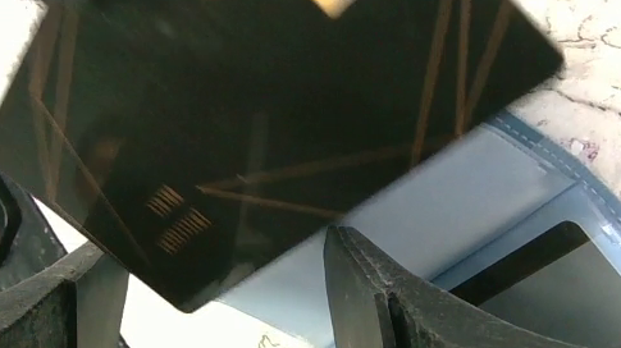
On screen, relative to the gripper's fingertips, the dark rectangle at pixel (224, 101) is higher.
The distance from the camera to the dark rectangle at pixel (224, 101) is 76 mm.
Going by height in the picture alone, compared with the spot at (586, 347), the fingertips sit higher.
